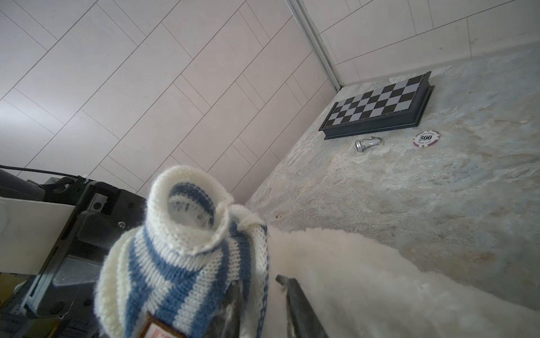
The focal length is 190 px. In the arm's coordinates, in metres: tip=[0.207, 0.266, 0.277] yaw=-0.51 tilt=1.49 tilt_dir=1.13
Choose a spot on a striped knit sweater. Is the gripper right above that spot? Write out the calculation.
Striped knit sweater: pixel (173, 264)
Going straight down, the gripper lands at: (262, 293)
Gap right in the picture ~ -0.015 m
Gap up in the picture ~ 0.001 m
Picture right, in the arm's axes = (cos(yaw), sin(yaw)) = (cos(-0.51), sin(-0.51)) = (0.873, -0.488)
Picture up, in the arm's axes = (-sin(yaw), cos(yaw)) = (0.488, 0.873)
Move = gap right * picture right + gap up * picture up = -0.015 * (0.873, -0.488) + 0.001 * (0.488, 0.873) = (-0.013, 0.008) m
Target = tip + move = (0.207, 0.266) + (-0.013, 0.008) = (0.194, 0.274) m
Length of the move = sqrt((-0.013)**2 + 0.008**2) = 0.015 m
Lined up (within 0.02 m)? 0.015 < 0.02, so yes
